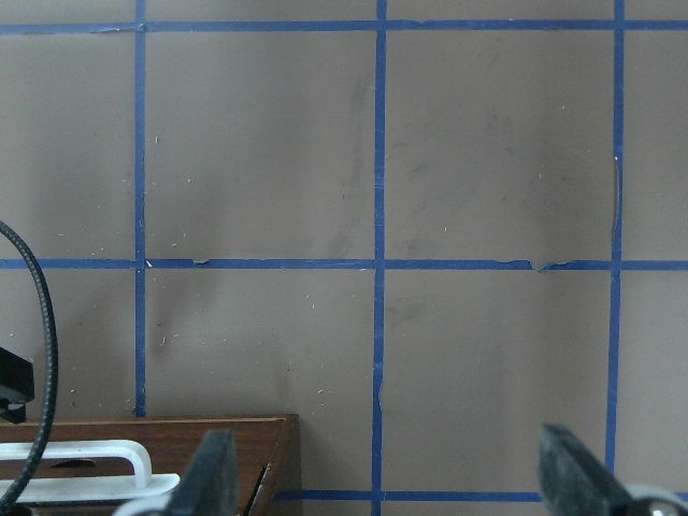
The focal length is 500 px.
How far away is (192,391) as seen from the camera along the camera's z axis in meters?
0.515

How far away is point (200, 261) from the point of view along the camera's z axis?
51.0cm

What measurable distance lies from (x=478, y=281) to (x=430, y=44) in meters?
0.241

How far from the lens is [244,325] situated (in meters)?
0.512

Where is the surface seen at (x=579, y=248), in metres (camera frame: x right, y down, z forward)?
(0.236, -0.011, 0.502)

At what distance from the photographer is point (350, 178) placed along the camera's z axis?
0.504 m

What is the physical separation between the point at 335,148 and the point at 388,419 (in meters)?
0.281

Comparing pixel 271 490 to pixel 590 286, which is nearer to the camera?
pixel 271 490

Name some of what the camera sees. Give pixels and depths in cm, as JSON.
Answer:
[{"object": "drawer", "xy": [161, 445], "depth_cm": 46.1}]

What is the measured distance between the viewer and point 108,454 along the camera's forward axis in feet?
1.255

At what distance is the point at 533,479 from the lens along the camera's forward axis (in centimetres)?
51.1

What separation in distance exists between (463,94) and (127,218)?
36.3cm

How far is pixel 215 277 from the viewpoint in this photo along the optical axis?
20.09 inches

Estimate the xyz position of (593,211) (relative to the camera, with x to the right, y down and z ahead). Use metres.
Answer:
(0.249, -0.049, 0.500)

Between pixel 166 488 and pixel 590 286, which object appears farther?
pixel 590 286

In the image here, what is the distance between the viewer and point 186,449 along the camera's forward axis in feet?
1.489

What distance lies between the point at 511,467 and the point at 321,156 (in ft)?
1.219
